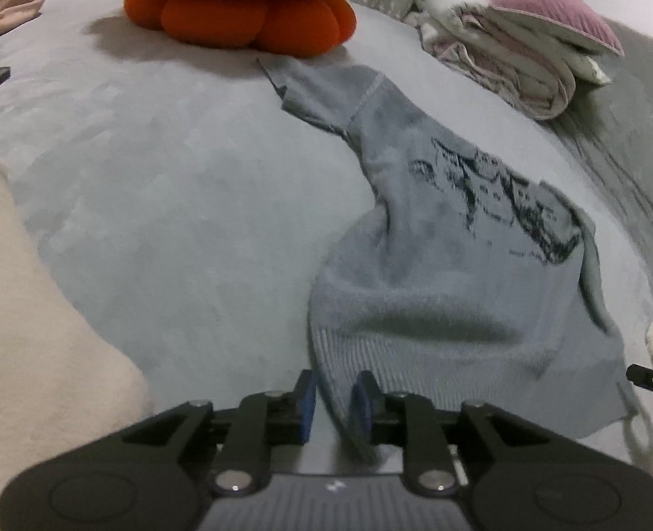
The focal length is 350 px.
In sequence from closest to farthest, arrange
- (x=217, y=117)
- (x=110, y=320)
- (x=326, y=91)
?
(x=110, y=320), (x=217, y=117), (x=326, y=91)

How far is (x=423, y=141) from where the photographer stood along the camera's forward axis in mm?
347

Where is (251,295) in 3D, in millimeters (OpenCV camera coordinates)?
(-38, 15, 175)

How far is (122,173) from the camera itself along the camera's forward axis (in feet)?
0.623

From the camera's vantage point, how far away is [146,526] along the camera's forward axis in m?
0.041

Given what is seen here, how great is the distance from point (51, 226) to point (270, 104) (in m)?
0.221

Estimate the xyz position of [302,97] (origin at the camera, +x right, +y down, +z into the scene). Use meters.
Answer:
(-0.024, -0.169, 0.323)

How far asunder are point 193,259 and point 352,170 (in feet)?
0.511

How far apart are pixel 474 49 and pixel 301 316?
100.5cm

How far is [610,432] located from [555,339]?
120 mm

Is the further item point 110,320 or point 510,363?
point 510,363

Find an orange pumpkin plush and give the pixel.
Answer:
(241, 6)

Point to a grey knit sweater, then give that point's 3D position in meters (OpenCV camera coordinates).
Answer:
(436, 266), at (0.078, 0.000, 0.241)

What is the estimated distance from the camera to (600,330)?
293mm

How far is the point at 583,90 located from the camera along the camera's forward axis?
0.852 meters

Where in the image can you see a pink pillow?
[552,7]

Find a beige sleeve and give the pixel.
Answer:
(17, 341)

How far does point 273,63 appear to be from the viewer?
14.08 inches

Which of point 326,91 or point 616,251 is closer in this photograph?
point 326,91

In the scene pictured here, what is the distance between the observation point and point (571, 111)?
0.880 m

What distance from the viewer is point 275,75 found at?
0.341 metres
